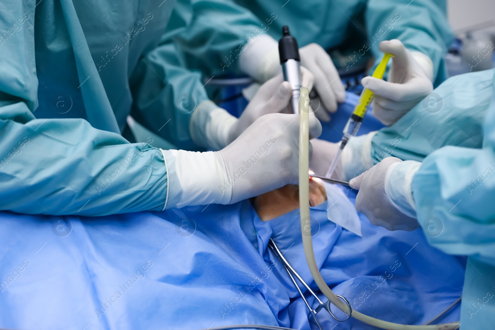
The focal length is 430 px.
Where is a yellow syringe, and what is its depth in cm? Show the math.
Location: (359, 112)
Edge pixels: (326, 176), (388, 54)
Span in the image = sqrt((388 - 326)**2 + (176 - 54)**2) = 137 px
Actual span ~ 17.4 cm
Depth = focal length * actual span / span in the image = 430 * 17.4 / 137 = 54.6 cm
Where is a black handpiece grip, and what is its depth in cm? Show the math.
Location: (288, 46)
Edge pixels: (284, 25), (289, 59)
Span in the image = sqrt((289 - 284)**2 + (59 - 25)**2) = 34 px
Actual span ~ 4.6 cm
Depth = focal length * actual span / span in the image = 430 * 4.6 / 34 = 58.2 cm
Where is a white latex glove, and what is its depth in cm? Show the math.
Location: (239, 164)
Edge pixels: (168, 192), (320, 131)
Span in the image = sqrt((320 - 168)**2 + (192 - 131)**2) = 164 px
Actual span ~ 18.3 cm
Depth = focal length * actual span / span in the image = 430 * 18.3 / 164 = 48.0 cm
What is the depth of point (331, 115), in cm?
69.9
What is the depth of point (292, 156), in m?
0.492
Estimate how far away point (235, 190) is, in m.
0.474
